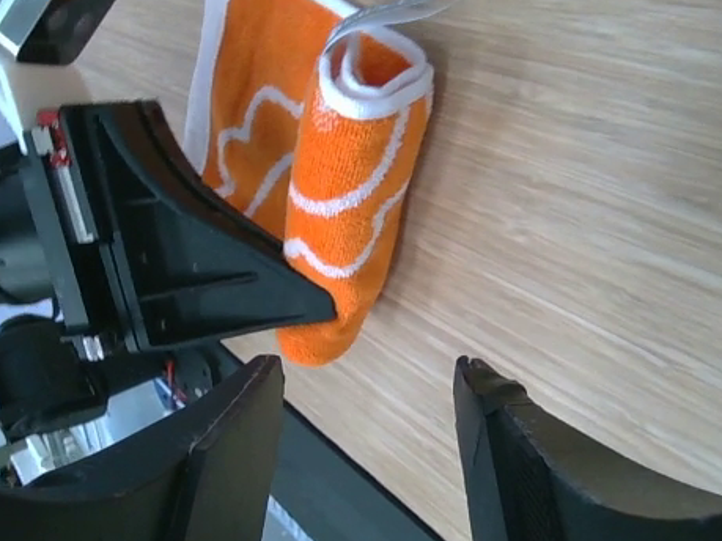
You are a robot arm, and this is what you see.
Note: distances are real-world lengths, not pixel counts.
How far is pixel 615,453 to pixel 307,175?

about 16.8cm

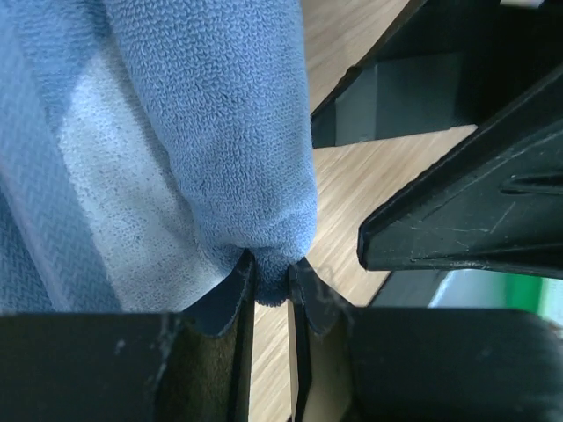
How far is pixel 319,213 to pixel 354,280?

about 8.0cm

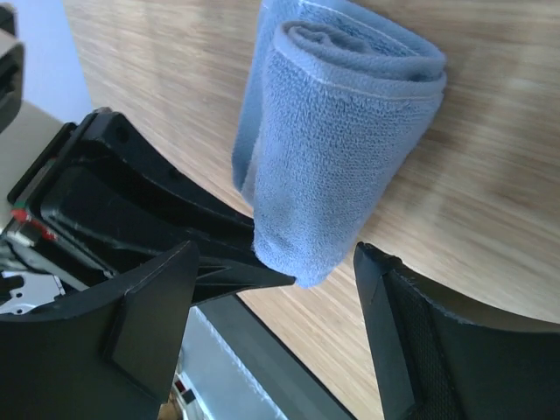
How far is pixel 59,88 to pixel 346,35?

about 65.1cm

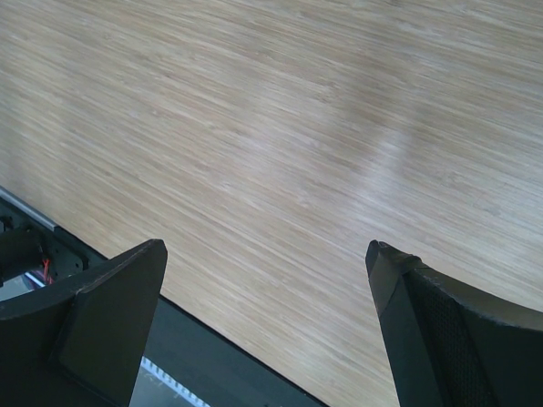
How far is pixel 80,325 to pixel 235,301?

about 29.6cm

